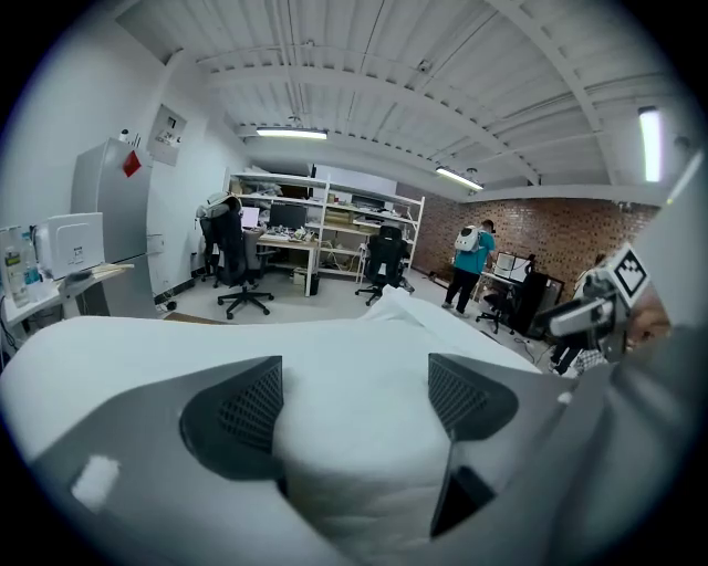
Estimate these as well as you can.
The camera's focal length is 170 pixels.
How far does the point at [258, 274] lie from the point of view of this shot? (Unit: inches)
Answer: 53.6 in.
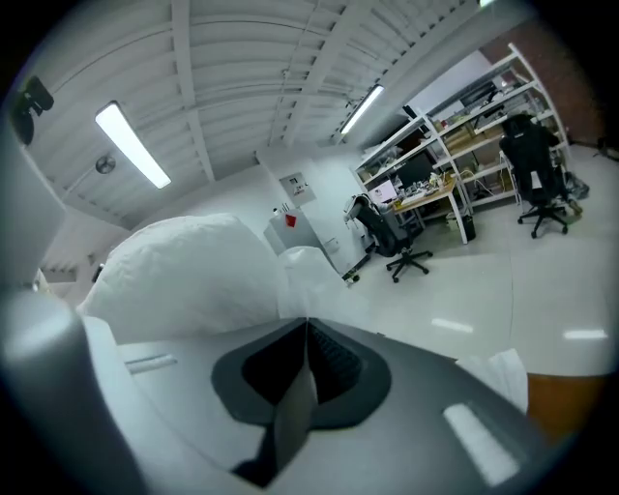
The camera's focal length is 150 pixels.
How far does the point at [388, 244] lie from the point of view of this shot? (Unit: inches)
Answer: 58.4 in.
